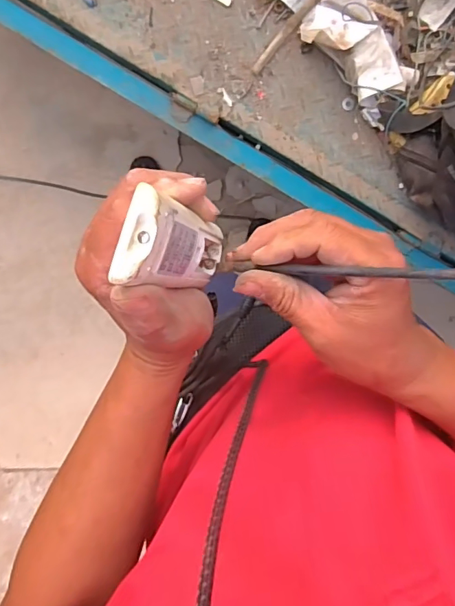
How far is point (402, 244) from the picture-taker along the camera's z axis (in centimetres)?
86.3

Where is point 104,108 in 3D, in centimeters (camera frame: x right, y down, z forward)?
(-33.9, -54.6, 124.2)

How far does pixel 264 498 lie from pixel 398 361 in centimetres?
11.4

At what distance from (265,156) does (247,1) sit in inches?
10.42

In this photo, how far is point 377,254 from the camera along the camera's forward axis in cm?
26.7

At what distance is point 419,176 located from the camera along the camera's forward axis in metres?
0.744

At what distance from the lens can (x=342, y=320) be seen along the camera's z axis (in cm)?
28.5

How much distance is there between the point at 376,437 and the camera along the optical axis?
0.320m

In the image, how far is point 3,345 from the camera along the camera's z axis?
1.437 metres

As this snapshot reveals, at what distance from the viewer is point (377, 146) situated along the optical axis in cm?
80.0

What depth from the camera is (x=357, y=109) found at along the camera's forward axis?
2.538 ft

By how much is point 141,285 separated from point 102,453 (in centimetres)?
17.3

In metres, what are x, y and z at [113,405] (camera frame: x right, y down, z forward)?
(-0.076, 0.065, 0.338)

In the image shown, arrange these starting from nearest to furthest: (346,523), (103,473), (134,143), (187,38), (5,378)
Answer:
1. (346,523)
2. (103,473)
3. (187,38)
4. (134,143)
5. (5,378)

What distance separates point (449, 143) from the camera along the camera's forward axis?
651 millimetres

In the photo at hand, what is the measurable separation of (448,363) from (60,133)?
1.253 meters

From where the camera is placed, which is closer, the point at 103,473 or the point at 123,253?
the point at 123,253

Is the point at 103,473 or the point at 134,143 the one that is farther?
the point at 134,143

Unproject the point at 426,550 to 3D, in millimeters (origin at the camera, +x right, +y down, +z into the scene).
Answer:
(94, 112, 238)

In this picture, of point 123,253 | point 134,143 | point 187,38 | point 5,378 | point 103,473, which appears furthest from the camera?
point 5,378

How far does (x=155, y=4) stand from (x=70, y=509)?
73.7 centimetres

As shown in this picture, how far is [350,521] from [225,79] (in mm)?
701

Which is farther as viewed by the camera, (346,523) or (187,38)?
(187,38)
